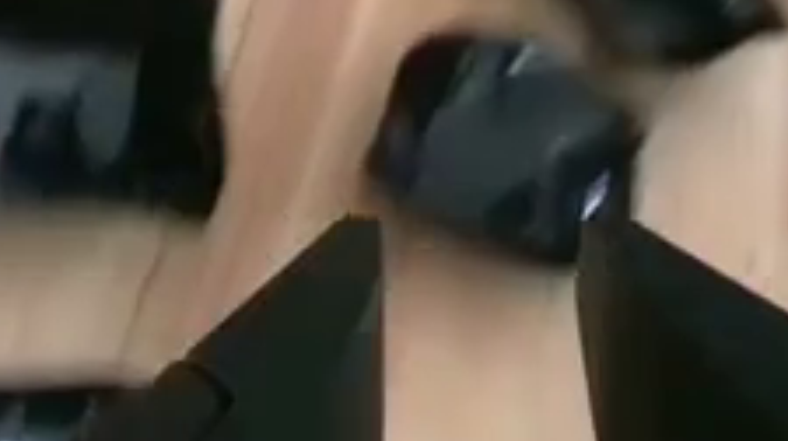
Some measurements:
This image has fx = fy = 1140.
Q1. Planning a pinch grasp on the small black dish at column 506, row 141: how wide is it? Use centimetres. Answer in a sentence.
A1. The span of the small black dish at column 506, row 141 from edge to edge is 9.0 cm.

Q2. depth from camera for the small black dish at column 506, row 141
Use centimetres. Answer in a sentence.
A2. The small black dish at column 506, row 141 is at a depth of 36.7 cm.

